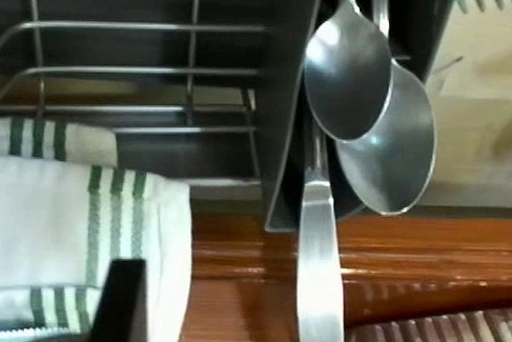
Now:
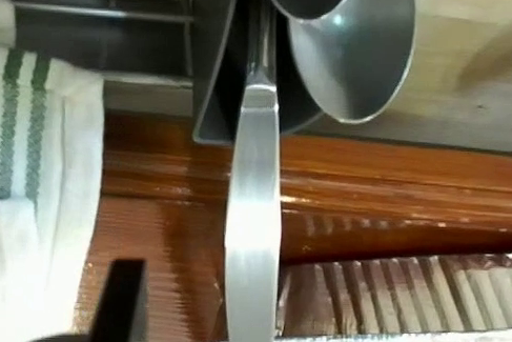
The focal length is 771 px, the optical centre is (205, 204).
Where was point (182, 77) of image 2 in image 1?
[251, 177]
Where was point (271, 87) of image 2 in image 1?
[326, 183]
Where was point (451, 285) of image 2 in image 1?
[495, 336]
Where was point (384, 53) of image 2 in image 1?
[411, 158]
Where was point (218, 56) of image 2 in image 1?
[281, 163]
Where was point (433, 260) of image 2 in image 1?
[478, 315]
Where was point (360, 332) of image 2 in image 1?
out of view
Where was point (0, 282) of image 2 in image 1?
out of view
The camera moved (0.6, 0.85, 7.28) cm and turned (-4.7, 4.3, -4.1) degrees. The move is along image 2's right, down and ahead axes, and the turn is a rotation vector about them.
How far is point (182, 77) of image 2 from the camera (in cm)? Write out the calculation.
Match in image 1: (251, 177)
Lens distortion: small
Without the rotation = (251, 177) rotated by (4.7, -4.3, 4.1) degrees = (197, 115)
Disparity in y = 115 - 77 = 38 px
Pixels from centre = 115 - 204 = -89 px
Depth = (focal length · move down - pixels from centre · move ahead) / disparity = (771 · 0.85 - (-89) · 7.28) / 38 = (655.35 - (-647.92)) / 38 = 1303.27 / 38 = 34.3 cm
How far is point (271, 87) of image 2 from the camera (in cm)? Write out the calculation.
Match in image 1: (326, 183)
Lens distortion: small
Without the rotation = (326, 183) rotated by (4.7, -4.3, 4.1) degrees = (271, 127)
Disparity in y = 127 - 87 = 40 px
Pixels from centre = 127 - 204 = -77 px
Depth = (focal length · move down - pixels from centre · move ahead) / disparity = (771 · 0.85 - (-77) · 7.28) / 40 = (655.35 - (-560.56)) / 40 = 1215.91 / 40 = 30.4 cm
